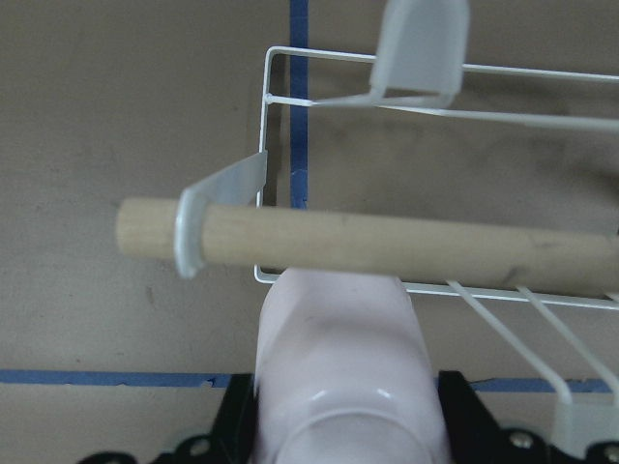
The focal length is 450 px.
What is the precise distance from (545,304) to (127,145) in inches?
10.71

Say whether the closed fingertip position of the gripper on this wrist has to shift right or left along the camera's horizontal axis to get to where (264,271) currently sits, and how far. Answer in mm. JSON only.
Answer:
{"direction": "left", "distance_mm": 40}

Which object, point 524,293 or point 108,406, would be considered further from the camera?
point 108,406

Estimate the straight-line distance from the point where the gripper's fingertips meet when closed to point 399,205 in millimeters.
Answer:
136

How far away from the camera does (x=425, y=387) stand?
5.19 inches

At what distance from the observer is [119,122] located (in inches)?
10.23

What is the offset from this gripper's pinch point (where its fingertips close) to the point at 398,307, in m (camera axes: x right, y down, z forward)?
(0.020, -0.030, 0.002)

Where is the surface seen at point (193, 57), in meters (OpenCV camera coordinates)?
(-0.066, -0.098, 0.252)

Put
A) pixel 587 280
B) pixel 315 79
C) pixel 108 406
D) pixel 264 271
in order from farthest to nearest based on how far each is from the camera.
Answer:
pixel 108 406 > pixel 264 271 > pixel 315 79 > pixel 587 280

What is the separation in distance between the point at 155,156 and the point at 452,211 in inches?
7.01

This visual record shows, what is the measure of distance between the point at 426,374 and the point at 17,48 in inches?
10.78

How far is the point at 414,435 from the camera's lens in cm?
12.2

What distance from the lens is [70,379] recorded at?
29.4cm

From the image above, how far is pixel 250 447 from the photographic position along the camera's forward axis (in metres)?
0.132

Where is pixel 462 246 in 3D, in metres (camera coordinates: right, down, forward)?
(0.031, 0.003, 0.094)

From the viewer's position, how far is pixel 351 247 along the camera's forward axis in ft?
0.308

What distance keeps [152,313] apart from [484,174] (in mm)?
220

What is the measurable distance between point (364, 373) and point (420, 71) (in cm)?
8.1

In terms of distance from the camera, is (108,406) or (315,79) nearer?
(315,79)

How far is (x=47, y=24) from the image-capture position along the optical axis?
0.817 ft

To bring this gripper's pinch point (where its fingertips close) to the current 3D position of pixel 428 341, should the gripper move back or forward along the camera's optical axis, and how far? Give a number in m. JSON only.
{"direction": "forward", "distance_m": 0.126}

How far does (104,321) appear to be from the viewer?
28.6 centimetres

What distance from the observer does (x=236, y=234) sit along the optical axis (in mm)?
93

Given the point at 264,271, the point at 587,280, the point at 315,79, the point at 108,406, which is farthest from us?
the point at 108,406

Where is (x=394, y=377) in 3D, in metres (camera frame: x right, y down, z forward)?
(0.023, 0.041, 0.128)

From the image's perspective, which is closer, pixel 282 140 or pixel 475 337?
pixel 282 140

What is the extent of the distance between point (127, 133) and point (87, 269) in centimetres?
8.8
